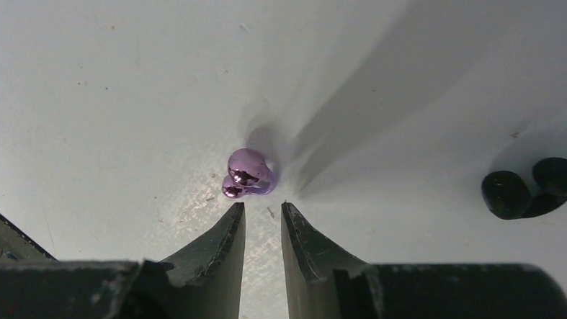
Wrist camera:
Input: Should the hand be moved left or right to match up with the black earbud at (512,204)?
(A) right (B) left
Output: A
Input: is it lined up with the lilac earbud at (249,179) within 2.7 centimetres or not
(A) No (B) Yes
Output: B
